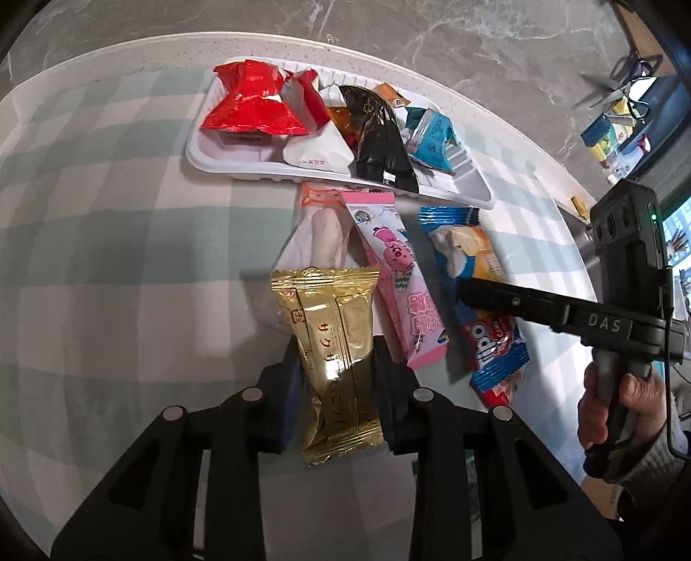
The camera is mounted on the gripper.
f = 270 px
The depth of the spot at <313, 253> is 18.6 centimetres.
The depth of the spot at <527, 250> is 32.0 centimetres.
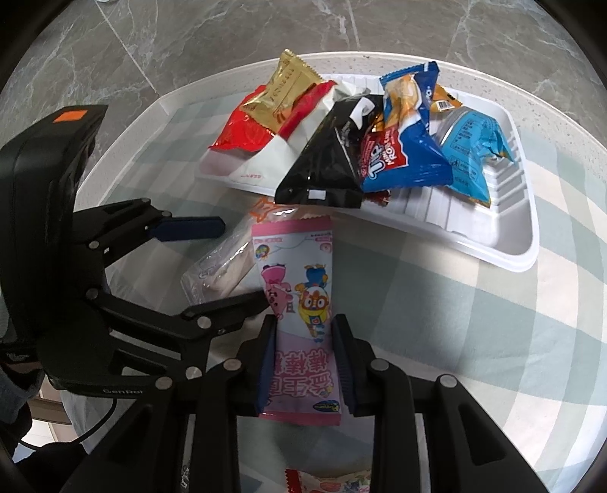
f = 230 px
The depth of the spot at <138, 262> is 20.0 centimetres.
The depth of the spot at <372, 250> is 14.2 centimetres.
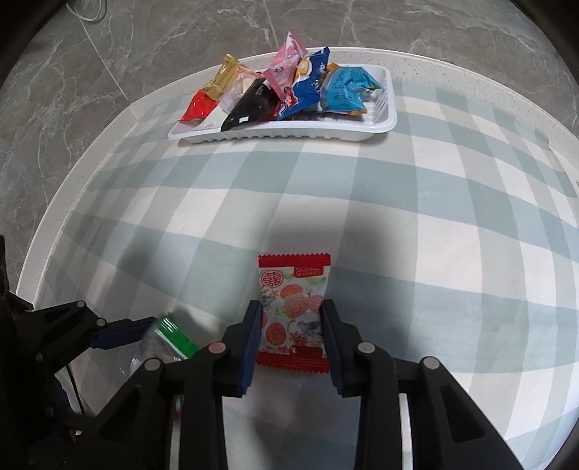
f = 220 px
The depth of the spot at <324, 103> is 19.7 centimetres.
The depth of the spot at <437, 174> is 15.7 centimetres.
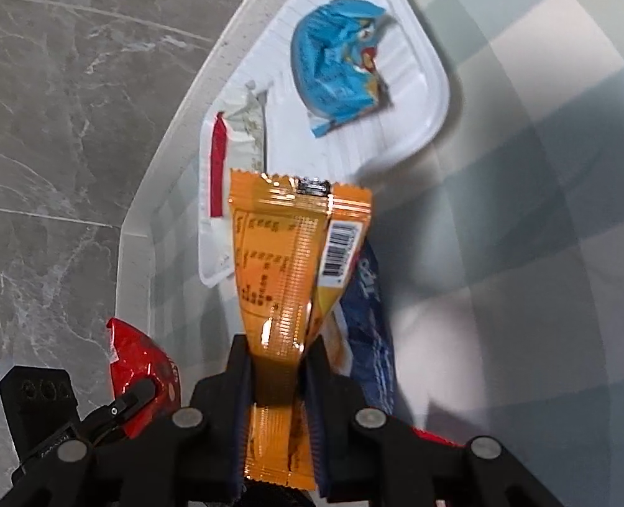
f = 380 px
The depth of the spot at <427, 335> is 17.2 centimetres.
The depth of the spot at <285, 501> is 22.2 centimetres.
